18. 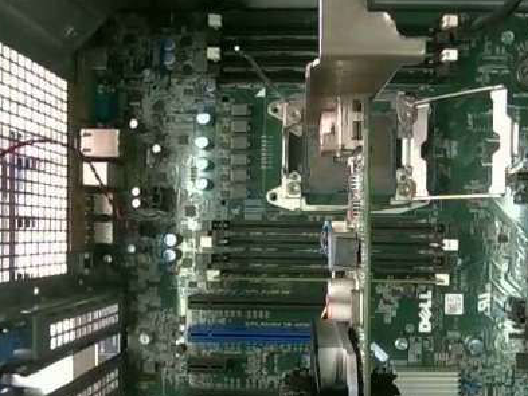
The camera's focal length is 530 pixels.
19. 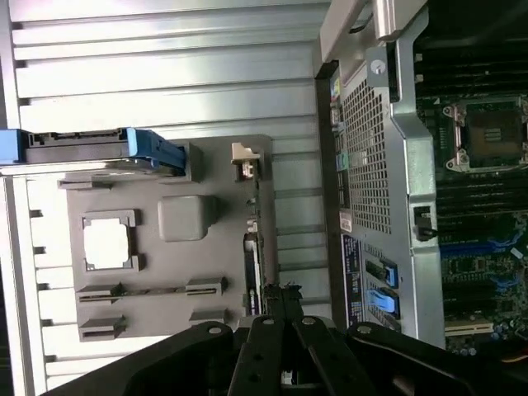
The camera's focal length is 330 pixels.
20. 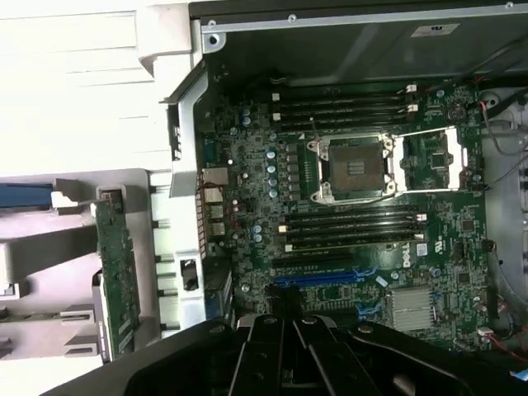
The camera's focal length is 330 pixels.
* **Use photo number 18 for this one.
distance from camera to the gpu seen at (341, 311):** 15 cm
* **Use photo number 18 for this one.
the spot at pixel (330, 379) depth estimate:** 14 cm
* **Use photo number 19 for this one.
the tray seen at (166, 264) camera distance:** 34 cm
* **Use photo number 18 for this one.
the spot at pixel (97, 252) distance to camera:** 34 cm
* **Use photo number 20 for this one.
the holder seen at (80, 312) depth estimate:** 34 cm
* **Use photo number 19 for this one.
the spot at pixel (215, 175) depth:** 34 cm
